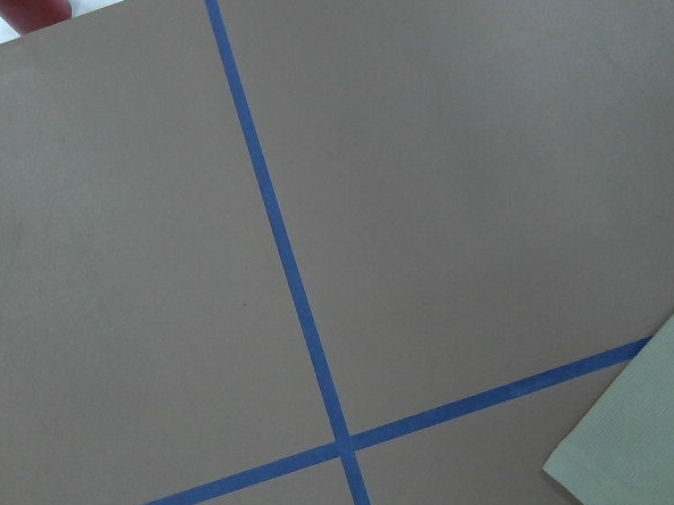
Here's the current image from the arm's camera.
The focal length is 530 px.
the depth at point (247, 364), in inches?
Its depth is about 14.6in.

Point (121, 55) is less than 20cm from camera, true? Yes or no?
no

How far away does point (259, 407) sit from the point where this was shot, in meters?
Its depth is about 0.363m.

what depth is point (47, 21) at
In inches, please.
About 21.0in.

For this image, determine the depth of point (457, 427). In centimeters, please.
About 34.8cm.

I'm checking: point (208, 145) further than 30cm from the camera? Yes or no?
yes

